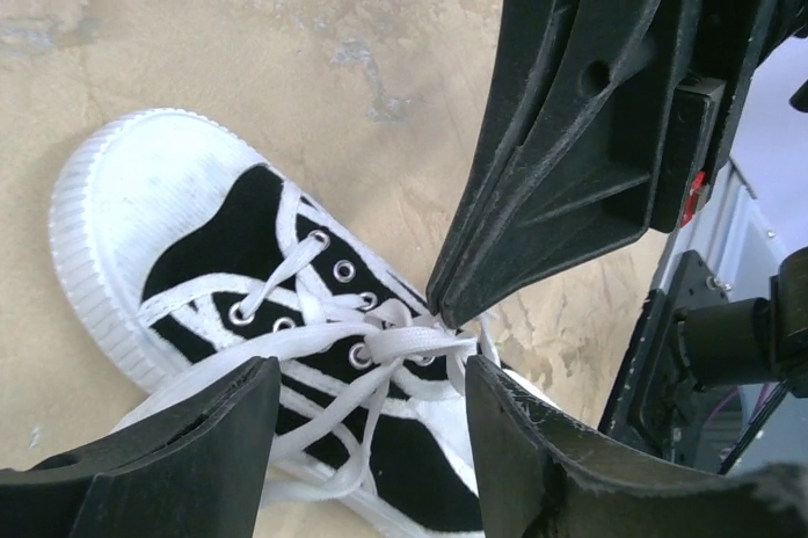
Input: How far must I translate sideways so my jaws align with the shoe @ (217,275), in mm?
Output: Close to 54 mm left.
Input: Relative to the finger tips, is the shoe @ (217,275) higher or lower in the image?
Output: The shoe @ (217,275) is higher in the image.
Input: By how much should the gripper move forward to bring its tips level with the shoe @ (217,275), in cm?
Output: It's 3.7 cm.
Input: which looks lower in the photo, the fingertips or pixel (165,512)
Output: Pixel (165,512) is lower in the photo.
